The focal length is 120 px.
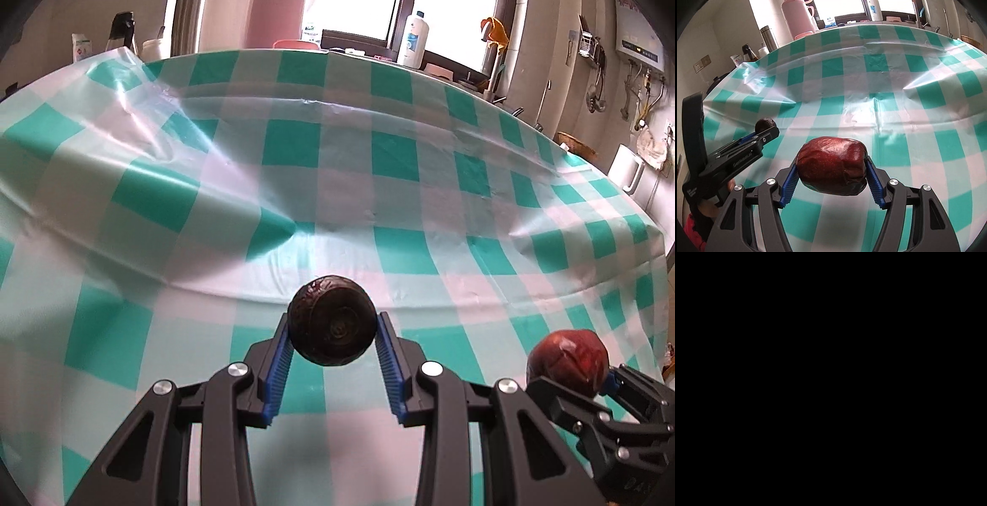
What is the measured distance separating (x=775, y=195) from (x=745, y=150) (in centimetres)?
6.6

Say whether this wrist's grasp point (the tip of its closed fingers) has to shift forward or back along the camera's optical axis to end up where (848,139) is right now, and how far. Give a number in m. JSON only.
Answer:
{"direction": "back", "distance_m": 0.033}

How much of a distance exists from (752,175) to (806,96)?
0.228 m

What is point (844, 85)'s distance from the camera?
0.888 feet

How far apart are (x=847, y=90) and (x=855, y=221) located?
25.2 cm

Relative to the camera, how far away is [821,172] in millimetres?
80

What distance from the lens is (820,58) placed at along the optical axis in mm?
290

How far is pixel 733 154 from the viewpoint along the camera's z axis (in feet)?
0.278

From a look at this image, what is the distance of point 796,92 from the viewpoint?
312 millimetres

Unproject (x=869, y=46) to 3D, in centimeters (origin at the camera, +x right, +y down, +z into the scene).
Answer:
(9.6, -21.3, 24.8)

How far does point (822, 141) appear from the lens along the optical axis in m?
0.096

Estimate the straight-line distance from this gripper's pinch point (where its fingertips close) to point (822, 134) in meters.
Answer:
0.082

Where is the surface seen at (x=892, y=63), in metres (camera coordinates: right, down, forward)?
(0.148, -0.158, 0.235)

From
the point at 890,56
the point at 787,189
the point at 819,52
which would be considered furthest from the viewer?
the point at 819,52

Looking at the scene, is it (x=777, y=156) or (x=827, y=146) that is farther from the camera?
(x=777, y=156)

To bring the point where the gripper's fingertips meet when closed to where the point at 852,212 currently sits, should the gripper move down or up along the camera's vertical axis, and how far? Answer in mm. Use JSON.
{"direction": "down", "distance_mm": 57}

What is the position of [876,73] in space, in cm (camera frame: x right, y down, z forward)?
(10.5, -13.1, 24.8)

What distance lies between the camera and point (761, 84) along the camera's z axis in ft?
1.044

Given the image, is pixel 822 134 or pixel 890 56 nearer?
pixel 822 134

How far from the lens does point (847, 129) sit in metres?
0.199

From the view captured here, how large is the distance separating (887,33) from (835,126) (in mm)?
301

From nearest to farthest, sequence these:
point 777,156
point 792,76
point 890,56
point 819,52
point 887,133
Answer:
point 887,133
point 777,156
point 890,56
point 819,52
point 792,76

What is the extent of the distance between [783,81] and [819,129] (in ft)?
0.752

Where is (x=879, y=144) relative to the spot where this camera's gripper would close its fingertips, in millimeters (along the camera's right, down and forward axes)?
(66, -13, 32)

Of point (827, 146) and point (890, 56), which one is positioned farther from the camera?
point (890, 56)

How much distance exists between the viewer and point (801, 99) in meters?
0.305

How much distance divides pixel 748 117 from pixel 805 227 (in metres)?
0.291
